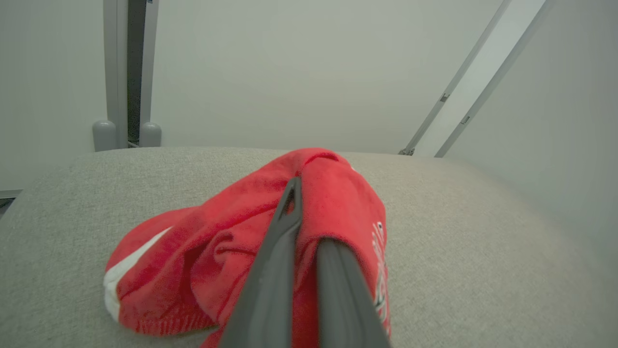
**Say which is nearer to the lens: the seat near (x=483, y=241) or point (x=432, y=77).**
The seat near (x=483, y=241).

**camera distance: point (x=336, y=100) less than point (x=62, y=207)?**
No.

**Please compute the straight-line distance between point (x=432, y=77) and point (x=426, y=283). In metres, please.**
0.933 metres.

**What's the z-distance of point (x=426, y=283) from the camera in metres?**
0.217 metres.

**Verify: point (x=177, y=188) has smaller depth from the camera than point (x=374, y=101).**
Yes.

**Work out how far point (x=379, y=66) is from the camera's viewpoint. In metres, please.**
0.735 metres.

